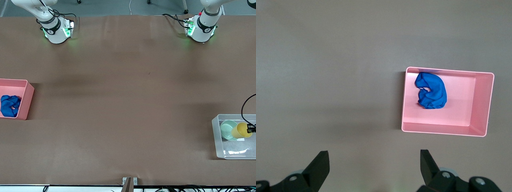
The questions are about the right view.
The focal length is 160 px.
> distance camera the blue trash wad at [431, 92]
0.644 m from the camera.
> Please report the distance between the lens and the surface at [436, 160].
Depth: 0.705 m.
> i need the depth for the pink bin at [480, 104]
0.623 m, roughly.
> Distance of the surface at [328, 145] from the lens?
Roughly 0.705 m from the viewpoint.
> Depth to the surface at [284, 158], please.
About 0.715 m from the camera.
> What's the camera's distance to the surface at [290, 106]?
That's 0.689 m.
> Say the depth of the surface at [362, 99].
0.680 m.
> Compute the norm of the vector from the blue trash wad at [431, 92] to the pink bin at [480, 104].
About 0.201 m, straight-line.
